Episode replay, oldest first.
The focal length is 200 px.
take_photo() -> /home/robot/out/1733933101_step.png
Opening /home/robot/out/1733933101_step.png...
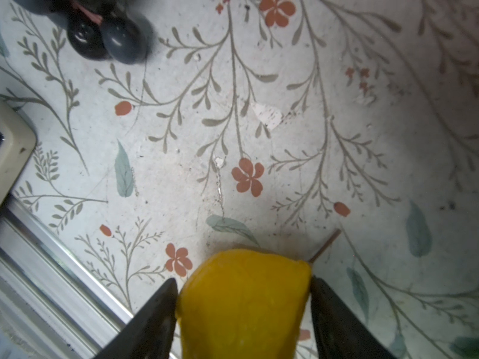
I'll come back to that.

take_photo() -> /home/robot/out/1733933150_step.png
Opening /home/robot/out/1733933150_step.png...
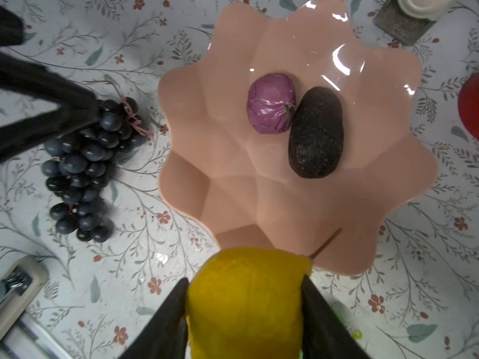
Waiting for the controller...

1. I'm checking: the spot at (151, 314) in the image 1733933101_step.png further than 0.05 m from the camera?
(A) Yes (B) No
A
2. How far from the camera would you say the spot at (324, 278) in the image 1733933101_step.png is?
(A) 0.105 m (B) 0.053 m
A
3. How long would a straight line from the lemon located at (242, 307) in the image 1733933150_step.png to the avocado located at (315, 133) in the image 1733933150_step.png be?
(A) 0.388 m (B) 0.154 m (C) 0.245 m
B
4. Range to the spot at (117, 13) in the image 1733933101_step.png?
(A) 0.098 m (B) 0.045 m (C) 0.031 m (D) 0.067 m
A
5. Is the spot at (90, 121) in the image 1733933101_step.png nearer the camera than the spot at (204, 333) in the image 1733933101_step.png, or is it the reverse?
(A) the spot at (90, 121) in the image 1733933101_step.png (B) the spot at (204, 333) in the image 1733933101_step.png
B
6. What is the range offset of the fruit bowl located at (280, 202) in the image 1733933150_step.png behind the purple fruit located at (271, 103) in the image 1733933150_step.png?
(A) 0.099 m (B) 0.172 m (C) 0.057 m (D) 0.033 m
D
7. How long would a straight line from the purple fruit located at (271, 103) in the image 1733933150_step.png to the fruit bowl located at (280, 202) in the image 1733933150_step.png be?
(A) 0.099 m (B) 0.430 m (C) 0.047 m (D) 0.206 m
A
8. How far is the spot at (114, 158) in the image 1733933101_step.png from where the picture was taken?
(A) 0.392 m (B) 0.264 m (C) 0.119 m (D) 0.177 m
C
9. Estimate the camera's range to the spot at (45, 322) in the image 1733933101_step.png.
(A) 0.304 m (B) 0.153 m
B
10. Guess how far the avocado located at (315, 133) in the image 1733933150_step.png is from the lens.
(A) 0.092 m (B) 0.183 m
B
